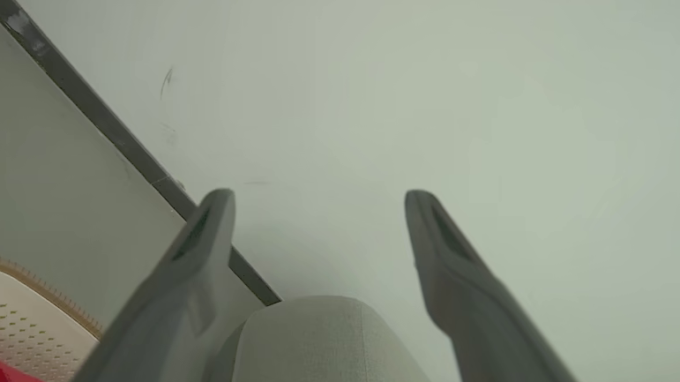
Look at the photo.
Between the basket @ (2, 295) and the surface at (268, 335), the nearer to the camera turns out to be the basket @ (2, 295).
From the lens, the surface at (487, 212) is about 0.969m away.
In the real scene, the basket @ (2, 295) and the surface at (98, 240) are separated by 0.303m, point to point.
